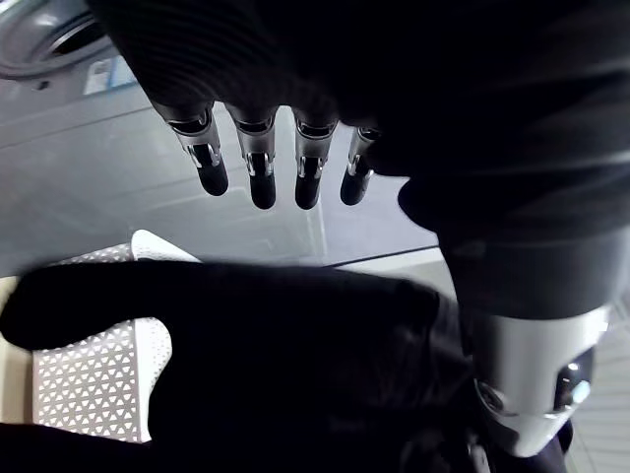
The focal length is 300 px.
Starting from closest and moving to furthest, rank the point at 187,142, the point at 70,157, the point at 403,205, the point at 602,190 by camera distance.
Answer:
1. the point at 602,190
2. the point at 403,205
3. the point at 187,142
4. the point at 70,157

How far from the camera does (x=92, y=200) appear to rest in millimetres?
491

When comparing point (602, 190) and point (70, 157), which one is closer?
point (602, 190)

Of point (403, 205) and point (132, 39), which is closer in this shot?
point (132, 39)

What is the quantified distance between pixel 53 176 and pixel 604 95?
59.3 centimetres

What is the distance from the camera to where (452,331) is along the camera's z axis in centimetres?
15.7

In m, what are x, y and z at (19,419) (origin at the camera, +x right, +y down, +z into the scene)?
(-0.290, 0.166, 0.276)

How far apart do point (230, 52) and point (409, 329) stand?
149 mm

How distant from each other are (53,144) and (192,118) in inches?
17.56

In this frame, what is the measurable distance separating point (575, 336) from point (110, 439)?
22.0 centimetres

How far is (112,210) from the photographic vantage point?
0.518 metres

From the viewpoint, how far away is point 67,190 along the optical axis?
462 millimetres

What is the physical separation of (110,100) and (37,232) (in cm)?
33.5

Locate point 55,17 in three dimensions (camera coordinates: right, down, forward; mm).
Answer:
(-454, -389, 491)

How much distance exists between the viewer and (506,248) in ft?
0.243

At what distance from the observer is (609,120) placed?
0.053 meters

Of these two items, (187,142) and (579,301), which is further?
(187,142)

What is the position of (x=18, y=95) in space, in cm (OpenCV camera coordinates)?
(-36.3, -18.0, 34.7)

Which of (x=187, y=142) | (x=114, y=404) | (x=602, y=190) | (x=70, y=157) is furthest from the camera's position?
(x=70, y=157)

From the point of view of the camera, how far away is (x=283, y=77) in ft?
0.222

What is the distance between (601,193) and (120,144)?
0.502 metres

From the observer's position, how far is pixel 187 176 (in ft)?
1.583

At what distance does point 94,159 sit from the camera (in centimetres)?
42.2
